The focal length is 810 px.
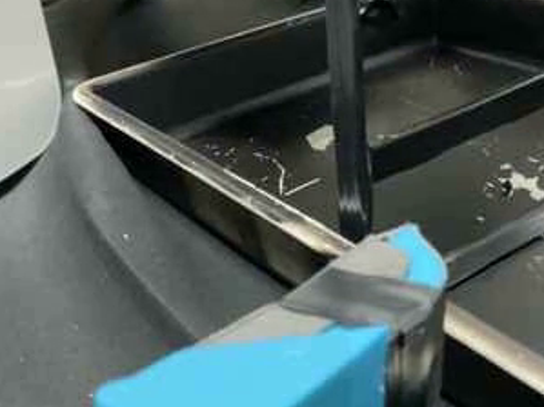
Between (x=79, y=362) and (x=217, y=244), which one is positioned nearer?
(x=79, y=362)

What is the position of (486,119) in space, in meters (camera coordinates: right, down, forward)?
(0.075, -0.030, 0.279)

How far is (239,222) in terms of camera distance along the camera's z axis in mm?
302

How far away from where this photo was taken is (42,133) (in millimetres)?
393

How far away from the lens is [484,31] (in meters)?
0.469

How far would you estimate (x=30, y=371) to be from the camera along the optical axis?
0.261 m

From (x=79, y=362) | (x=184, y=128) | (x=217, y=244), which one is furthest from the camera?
(x=184, y=128)

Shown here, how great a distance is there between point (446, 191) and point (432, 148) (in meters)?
0.087

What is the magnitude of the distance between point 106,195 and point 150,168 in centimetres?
2.9

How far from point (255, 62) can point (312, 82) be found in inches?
1.57

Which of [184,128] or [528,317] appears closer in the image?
[528,317]

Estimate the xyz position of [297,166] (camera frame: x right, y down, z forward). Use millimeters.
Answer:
(12, -18, 388)

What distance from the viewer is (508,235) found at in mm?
306

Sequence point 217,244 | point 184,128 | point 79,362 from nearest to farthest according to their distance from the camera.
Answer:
point 79,362, point 217,244, point 184,128

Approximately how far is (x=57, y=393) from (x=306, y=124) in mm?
217

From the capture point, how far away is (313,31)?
45.3 centimetres

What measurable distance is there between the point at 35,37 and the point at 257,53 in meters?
0.117

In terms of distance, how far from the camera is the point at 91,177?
1.093 feet

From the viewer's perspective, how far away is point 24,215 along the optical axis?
0.339 metres

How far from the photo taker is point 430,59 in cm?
48.1

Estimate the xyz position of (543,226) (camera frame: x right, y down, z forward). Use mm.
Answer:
(105, 9, 311)

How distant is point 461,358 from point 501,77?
0.275 meters

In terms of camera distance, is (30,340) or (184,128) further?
(184,128)
